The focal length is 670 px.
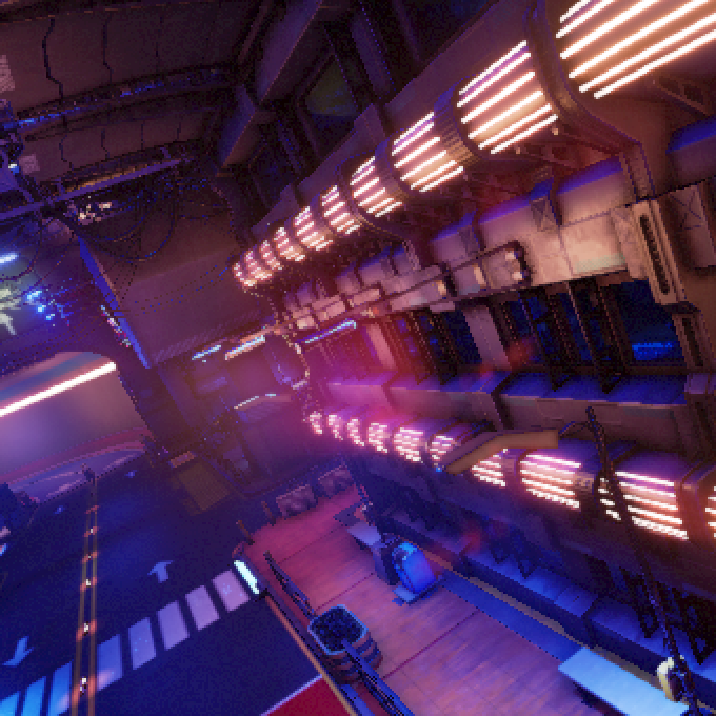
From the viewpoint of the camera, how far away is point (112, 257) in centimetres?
3117

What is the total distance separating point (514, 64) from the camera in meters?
6.33

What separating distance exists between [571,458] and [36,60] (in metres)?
9.93

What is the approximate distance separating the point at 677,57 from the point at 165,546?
3180 cm

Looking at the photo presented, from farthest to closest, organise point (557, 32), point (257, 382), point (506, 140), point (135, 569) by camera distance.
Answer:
point (257, 382), point (135, 569), point (506, 140), point (557, 32)

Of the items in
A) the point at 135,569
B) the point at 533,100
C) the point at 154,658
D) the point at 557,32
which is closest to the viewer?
the point at 557,32

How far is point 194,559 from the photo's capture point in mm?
28901

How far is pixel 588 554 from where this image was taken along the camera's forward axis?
10.6 metres

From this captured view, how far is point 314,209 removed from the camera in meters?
12.2

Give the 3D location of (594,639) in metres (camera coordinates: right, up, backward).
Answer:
(4.51, -5.38, -11.73)

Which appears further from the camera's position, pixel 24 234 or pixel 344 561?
pixel 24 234

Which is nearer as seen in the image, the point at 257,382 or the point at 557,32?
the point at 557,32

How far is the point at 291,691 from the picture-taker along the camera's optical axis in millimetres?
15659

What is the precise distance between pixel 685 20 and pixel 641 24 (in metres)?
0.34

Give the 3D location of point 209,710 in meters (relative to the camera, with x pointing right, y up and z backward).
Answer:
(-3.59, -8.78, -16.60)

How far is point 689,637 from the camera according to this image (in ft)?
30.0

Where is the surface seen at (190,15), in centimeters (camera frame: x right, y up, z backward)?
(-248, 531, -1220)

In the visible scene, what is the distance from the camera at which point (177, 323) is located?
33.9 meters

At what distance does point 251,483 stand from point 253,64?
25529mm

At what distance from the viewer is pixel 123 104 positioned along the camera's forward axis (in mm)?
15233

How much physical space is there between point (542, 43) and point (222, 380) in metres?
57.8

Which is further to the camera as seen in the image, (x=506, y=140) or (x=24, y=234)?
(x=24, y=234)

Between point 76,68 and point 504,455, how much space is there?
30.8 ft
